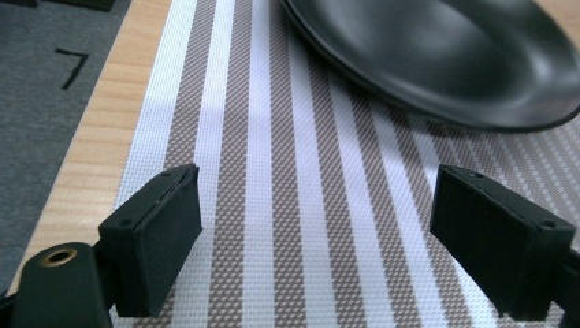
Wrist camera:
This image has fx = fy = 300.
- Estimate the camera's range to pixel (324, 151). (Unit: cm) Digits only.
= 15
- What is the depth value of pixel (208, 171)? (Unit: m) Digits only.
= 0.13
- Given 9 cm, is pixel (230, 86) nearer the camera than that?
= no
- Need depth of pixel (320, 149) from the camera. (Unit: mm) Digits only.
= 145
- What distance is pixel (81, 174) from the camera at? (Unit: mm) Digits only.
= 115
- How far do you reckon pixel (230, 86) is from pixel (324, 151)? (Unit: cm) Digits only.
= 6
